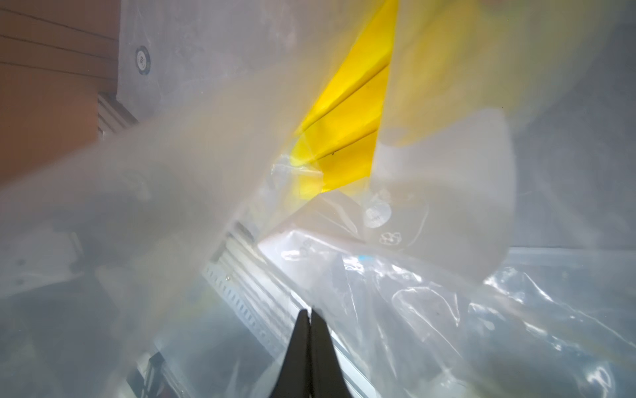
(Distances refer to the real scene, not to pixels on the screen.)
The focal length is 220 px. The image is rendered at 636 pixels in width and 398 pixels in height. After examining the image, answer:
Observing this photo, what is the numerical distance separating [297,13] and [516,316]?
0.326 metres

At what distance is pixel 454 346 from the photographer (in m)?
0.219

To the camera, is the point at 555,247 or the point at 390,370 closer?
the point at 555,247

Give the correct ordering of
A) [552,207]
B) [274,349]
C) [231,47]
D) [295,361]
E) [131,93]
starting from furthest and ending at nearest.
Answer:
[131,93]
[274,349]
[231,47]
[552,207]
[295,361]

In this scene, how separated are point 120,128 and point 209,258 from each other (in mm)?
312

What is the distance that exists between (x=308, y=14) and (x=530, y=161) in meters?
0.224

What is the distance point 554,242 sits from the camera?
16.7cm

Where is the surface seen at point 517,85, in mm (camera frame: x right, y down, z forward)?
(147, -72, 158)

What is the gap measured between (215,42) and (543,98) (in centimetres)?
33.2

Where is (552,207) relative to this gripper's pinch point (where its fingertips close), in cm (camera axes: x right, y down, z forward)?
(17.6, -4.2, 6.8)

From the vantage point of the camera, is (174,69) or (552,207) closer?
(552,207)

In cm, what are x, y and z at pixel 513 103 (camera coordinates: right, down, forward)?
(14.7, -6.1, 16.2)

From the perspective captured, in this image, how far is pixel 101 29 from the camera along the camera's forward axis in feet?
1.325

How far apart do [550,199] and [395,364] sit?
0.708ft

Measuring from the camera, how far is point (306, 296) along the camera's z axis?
30.1cm

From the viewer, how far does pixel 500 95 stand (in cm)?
16.5

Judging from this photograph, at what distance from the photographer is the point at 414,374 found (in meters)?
0.246

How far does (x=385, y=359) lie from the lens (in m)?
0.262

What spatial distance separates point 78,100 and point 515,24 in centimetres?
67.6

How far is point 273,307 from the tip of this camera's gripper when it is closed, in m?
0.274

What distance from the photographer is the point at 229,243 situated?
359 mm

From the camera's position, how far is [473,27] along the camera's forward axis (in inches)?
6.44

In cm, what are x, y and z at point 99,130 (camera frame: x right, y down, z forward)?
(-47.2, -13.2, 49.6)

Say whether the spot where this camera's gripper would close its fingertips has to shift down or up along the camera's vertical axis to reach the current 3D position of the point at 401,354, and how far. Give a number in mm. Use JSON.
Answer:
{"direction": "down", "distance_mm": 116}

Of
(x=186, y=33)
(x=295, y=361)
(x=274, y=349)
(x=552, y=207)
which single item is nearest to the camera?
(x=295, y=361)

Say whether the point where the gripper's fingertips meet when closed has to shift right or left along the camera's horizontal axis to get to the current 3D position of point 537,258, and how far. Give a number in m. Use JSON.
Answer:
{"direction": "right", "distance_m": 0.176}

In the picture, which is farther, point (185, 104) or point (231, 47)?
point (185, 104)
